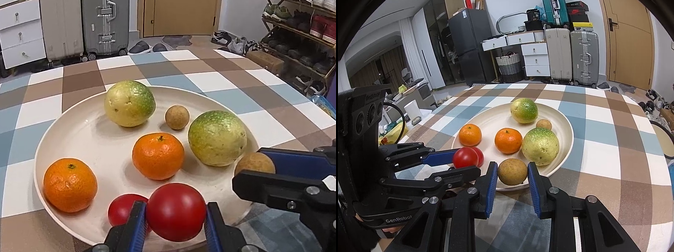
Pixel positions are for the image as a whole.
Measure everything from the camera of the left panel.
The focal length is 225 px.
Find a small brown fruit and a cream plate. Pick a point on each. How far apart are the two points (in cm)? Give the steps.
Small brown fruit: at (177, 117), depth ≈ 25.3 cm
Cream plate: at (80, 140), depth ≈ 23.8 cm
Gap across the image ≈ 11.3 cm
Depth gap = 25.3 - 23.8 = 1.5 cm
Straight-line distance = sqrt(gap across the image^2 + depth gap^2) = sqrt(11.3^2 + 1.5^2) = 11.4 cm
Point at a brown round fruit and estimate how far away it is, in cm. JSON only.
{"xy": [254, 164], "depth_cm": 14.9}
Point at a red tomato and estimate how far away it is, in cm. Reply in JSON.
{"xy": [120, 211], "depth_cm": 14.9}
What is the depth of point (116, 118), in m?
0.24
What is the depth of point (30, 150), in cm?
22.9
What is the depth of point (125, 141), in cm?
24.8
